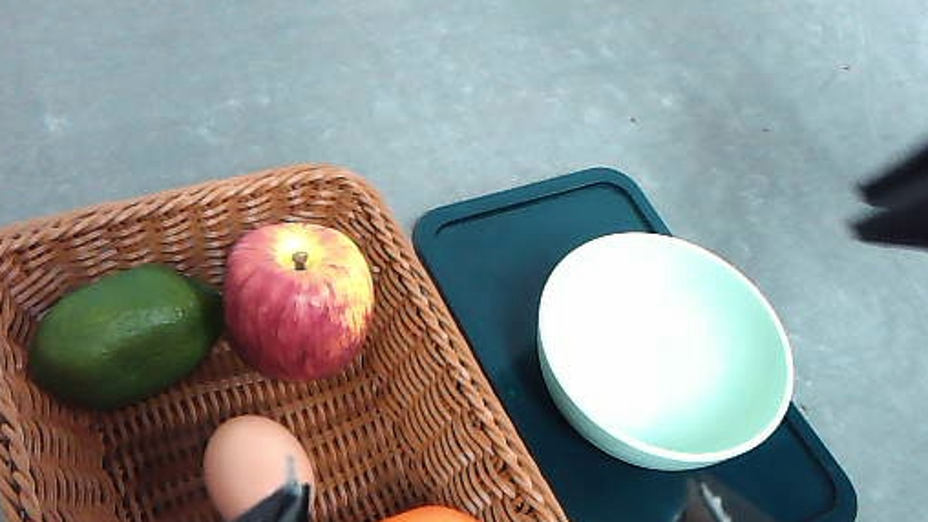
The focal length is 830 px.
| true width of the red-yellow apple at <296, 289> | 0.066 meters |
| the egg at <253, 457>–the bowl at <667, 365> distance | 0.244 meters |
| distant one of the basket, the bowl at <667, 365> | the bowl |
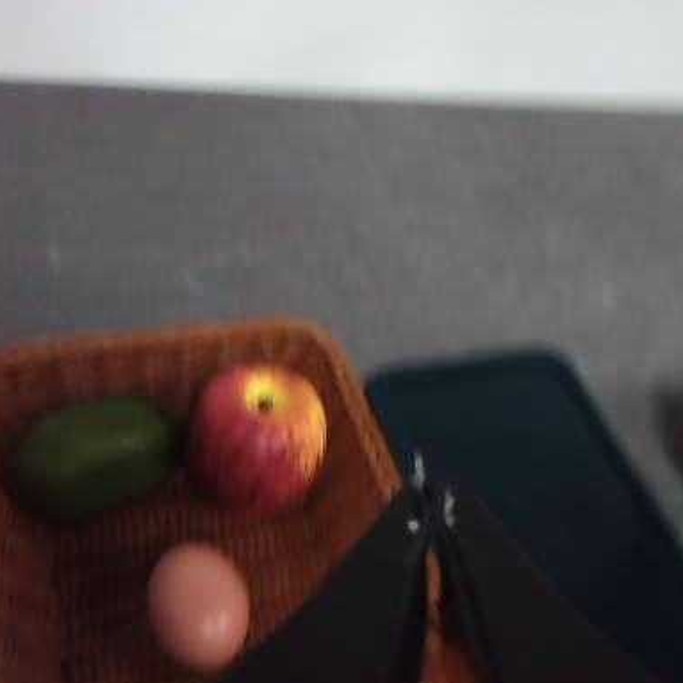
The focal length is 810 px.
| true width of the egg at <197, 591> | 0.044 meters |
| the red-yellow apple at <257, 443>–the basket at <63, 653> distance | 0.126 meters |
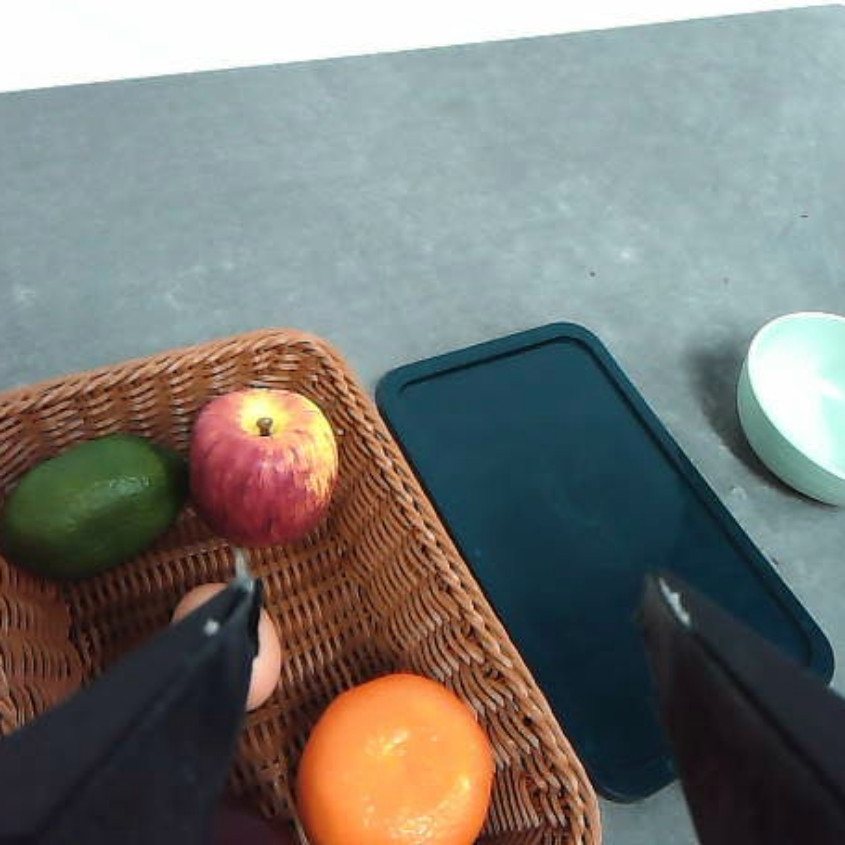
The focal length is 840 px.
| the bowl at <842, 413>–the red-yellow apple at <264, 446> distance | 0.407 meters |
